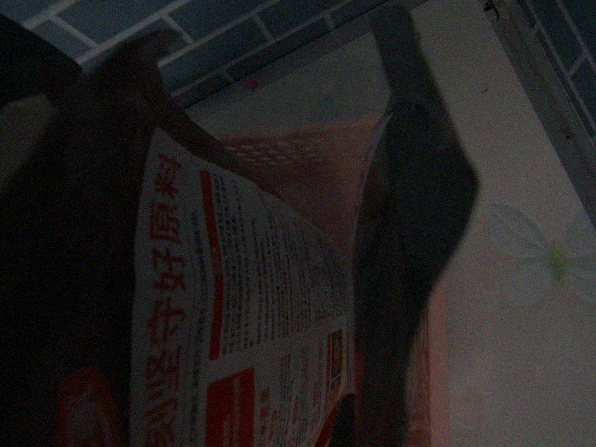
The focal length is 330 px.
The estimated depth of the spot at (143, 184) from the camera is 11.0 centimeters.
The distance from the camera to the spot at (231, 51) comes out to 35.3 centimeters.
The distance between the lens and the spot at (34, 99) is 10.1 centimeters.
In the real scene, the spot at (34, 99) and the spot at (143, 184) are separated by 3.1 centimeters, point to point.
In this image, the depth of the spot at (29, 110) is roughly 9.9 centimeters.
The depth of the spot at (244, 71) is 38.3 centimeters.
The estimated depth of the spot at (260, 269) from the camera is 15.6 centimeters.
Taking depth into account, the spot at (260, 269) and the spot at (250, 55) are 28.0 centimeters apart.
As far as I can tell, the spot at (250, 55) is 36.4 centimeters from the camera.
